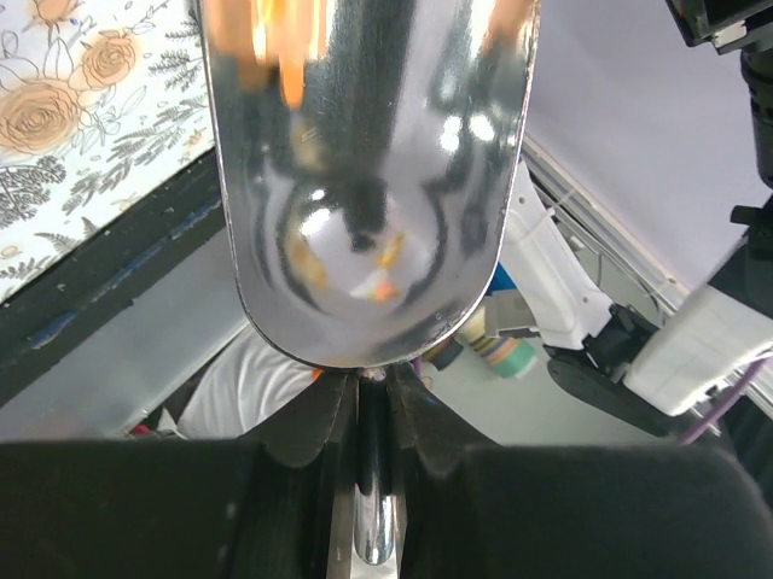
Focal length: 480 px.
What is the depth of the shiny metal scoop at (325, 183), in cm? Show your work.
True span ≈ 6.0 cm
Opposite edges: (222, 183), (509, 183)
Span in pixels = 509 - 222 = 287 px
Depth = focal length * true span / span in pixels = 480 * 6.0 / 287 = 10.0 cm
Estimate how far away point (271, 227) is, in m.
0.098
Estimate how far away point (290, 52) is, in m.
0.084
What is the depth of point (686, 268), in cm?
71.5
